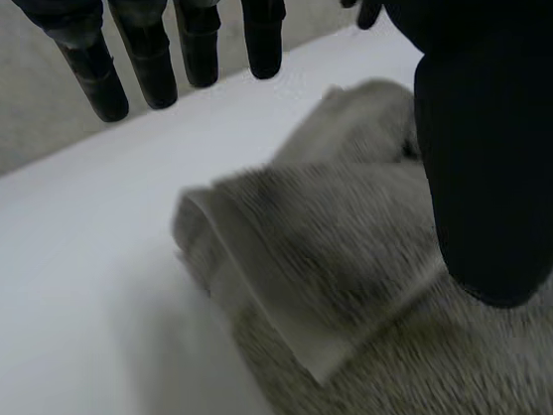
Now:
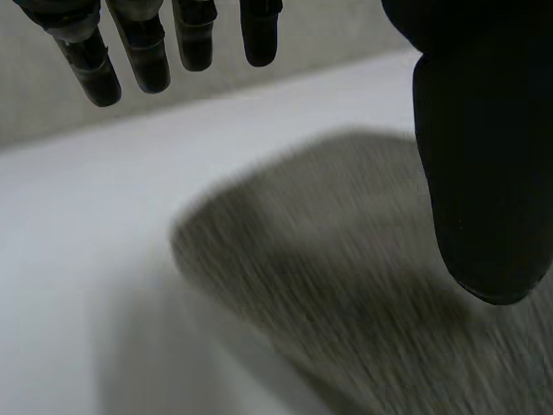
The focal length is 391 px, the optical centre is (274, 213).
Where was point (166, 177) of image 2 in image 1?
[171, 167]
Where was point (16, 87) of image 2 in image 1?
[12, 109]
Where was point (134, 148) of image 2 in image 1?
[134, 148]
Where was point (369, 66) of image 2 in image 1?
[338, 38]
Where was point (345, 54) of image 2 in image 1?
[314, 30]
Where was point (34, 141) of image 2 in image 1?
[37, 158]
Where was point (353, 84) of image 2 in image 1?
[327, 58]
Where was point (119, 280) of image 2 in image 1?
[151, 261]
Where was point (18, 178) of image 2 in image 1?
[32, 192]
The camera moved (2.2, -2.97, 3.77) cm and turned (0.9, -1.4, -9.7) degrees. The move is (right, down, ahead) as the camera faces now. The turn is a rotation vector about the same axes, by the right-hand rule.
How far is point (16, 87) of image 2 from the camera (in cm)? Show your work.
In image 1: (12, 109)
Lens distortion: small
With the camera's turn undone = (12, 109) rotated by (-0.9, 1.4, 9.7) degrees = (47, 76)
Disparity in x = 47 − 16 = 31 px
Pixels from centre = 47 − 274 = -227 px
Depth = (focal length × move right − pixels from centre × move ahead) ÷ disparity = (391 × 2.2 − (-227) × 3.77) ÷ 31 = (860.2 − (-855.79)) ÷ 31 = 1715.99 ÷ 31 = 55.4 cm
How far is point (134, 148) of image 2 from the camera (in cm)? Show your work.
In image 1: (134, 148)
Lens distortion: small
With the camera's turn undone = (134, 148) rotated by (-0.9, 1.4, 9.7) degrees = (157, 133)
Disparity in x = 157 − 134 = 23 px
Pixels from centre = 157 − 274 = -117 px
Depth = (focal length × move right − pixels from centre × move ahead) ÷ disparity = (391 × 2.2 − (-117) × 3.77) ÷ 23 = (860.2 − (-441.09)) ÷ 23 = 1301.29 ÷ 23 = 56.6 cm
